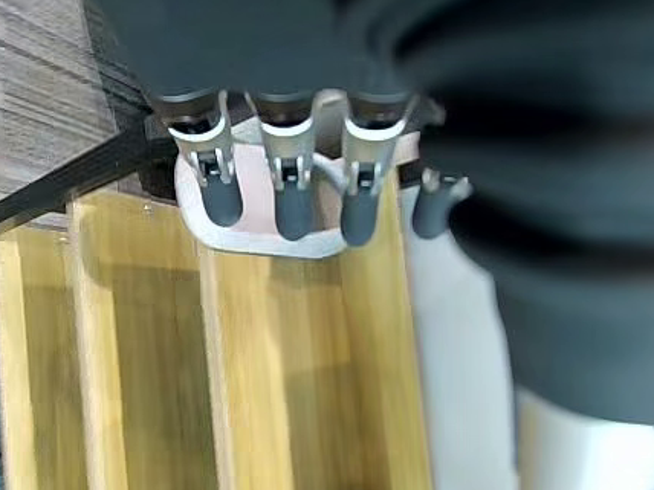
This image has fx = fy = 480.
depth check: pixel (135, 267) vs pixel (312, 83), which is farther Pixel (135, 267)
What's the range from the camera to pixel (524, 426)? 2.7 inches
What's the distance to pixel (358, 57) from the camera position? 3.1 inches
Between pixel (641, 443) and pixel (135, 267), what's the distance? 21.1 inches
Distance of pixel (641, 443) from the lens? 2.2 inches
